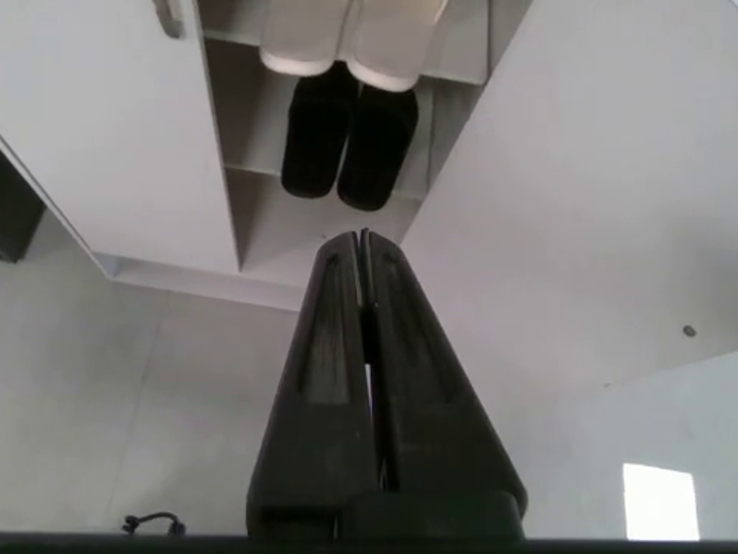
Q1. hey which is further back, the spot at pixel (x=285, y=166) or the spot at pixel (x=438, y=42)
A1. The spot at pixel (x=285, y=166).

Q2. What's the range from the camera to the spot at pixel (x=409, y=133)? Roughly is fine.
A2. ~678 mm.

Q3. What is the distance between the camera and the spot at pixel (x=136, y=256)? Roughly is fine.
A3. ~837 mm.

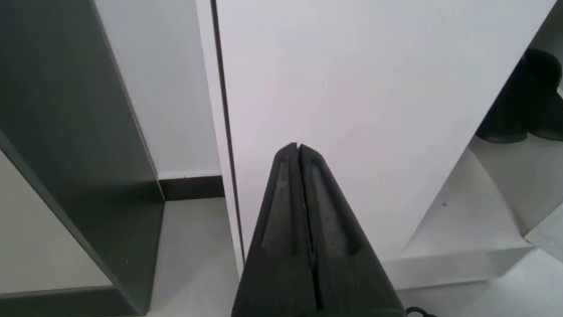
Q4. hey which is further back, the black slippers at pixel (x=532, y=110) or the dark panel at pixel (x=61, y=145)
A4. The black slippers.

Q5. What's the range from the camera to the spot at pixel (x=271, y=89)? Roughly is fine.
A5. ~251 mm.

Q6. What is the distance between the camera and the spot at pixel (x=436, y=70)? Roughly is fine.
A6. ~262 mm.

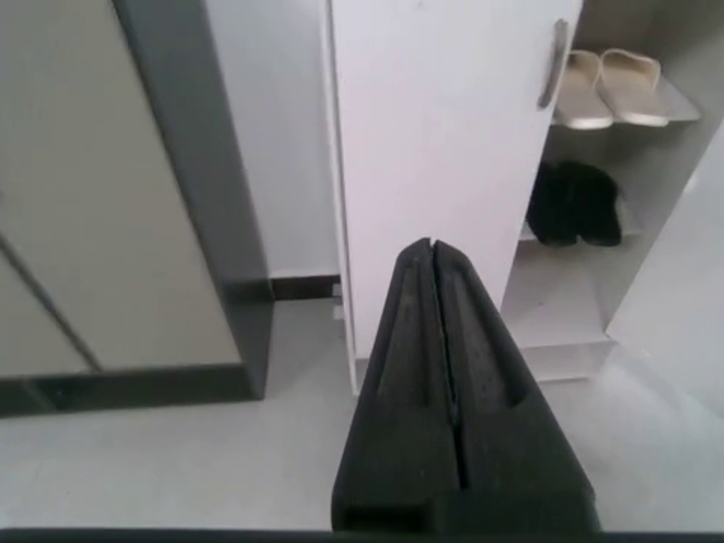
Q7. hey which is further back, the cream slippers at pixel (x=613, y=88) or the spot at pixel (x=237, y=471)
A7. The spot at pixel (x=237, y=471).

Q8. What's the range from the camera to the spot at pixel (x=33, y=130)? Roughly is fine.
A8. ~515 mm.

Q9. What is the distance between the camera and the spot at pixel (x=284, y=486)? Roughly is fine.
A9. ~815 mm.

